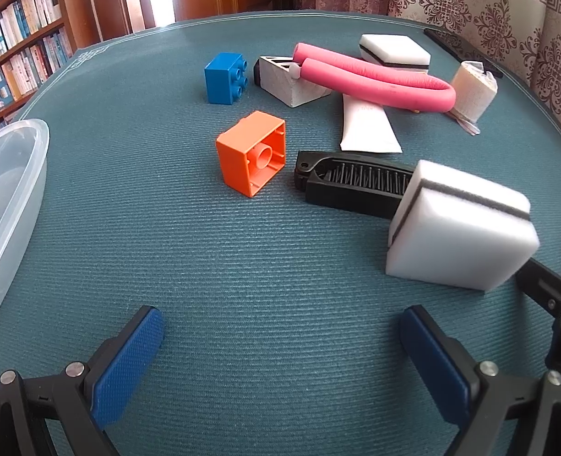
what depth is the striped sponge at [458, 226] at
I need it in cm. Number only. 8.2
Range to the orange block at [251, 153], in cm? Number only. 13.1
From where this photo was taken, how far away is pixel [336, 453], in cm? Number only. 7.8
